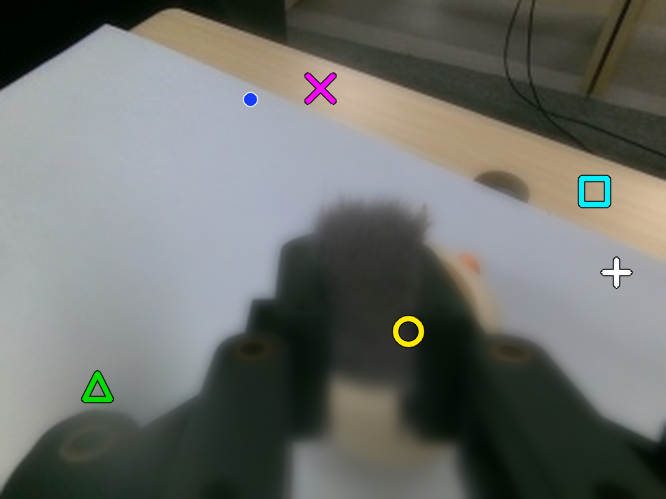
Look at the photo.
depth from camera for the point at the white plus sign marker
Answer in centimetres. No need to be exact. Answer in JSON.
{"result_cm": 35}
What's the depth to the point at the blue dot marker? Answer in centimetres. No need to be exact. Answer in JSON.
{"result_cm": 49}
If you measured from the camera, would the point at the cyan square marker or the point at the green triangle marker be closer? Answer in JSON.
{"result": "point at the green triangle marker"}
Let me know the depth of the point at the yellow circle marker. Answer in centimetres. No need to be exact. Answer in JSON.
{"result_cm": 8}
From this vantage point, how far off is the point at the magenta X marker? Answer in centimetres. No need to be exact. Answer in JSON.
{"result_cm": 53}
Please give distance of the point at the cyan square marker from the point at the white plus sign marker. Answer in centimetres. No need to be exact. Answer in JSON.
{"result_cm": 10}
